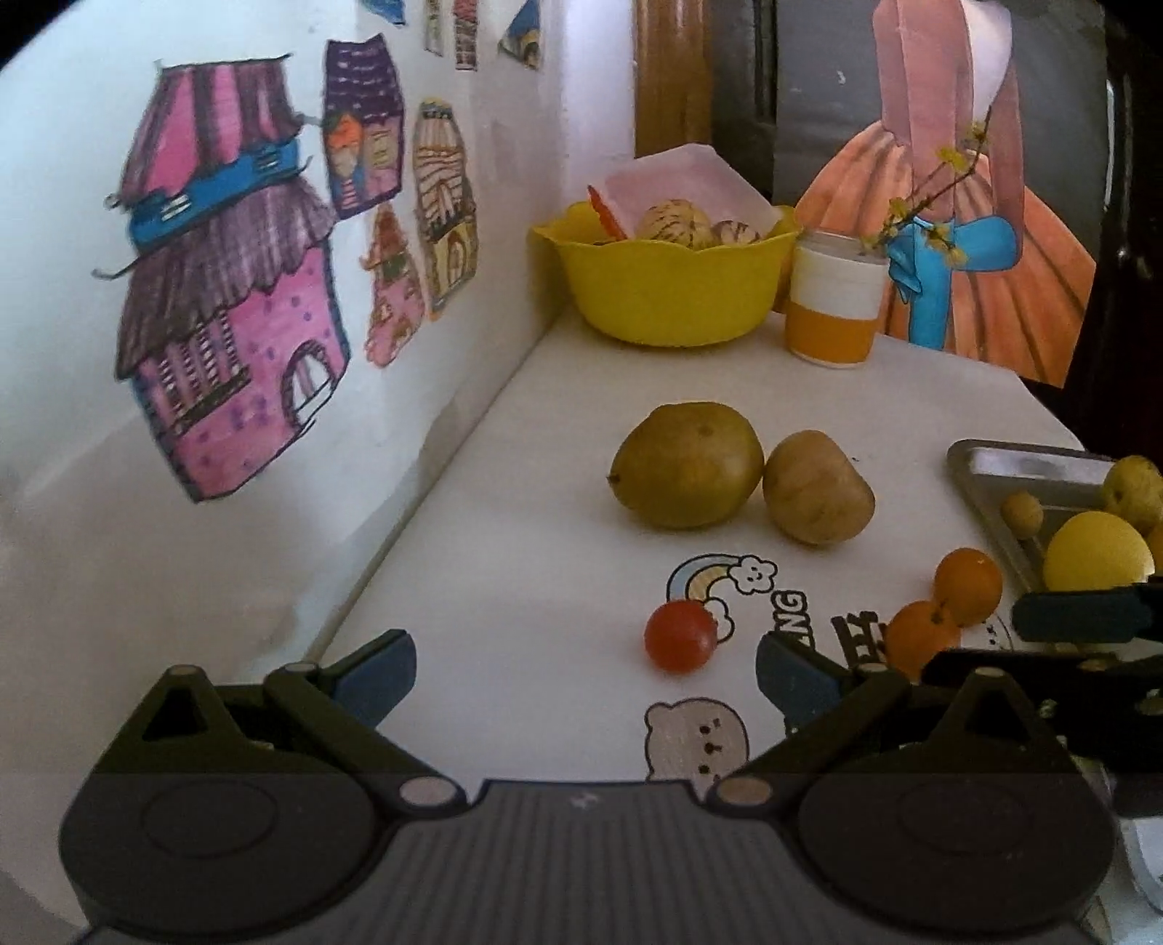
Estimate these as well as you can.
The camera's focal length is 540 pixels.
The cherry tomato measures 2.4 cm across.
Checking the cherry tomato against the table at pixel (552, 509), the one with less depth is the cherry tomato.
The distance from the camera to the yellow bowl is 35.2 cm.
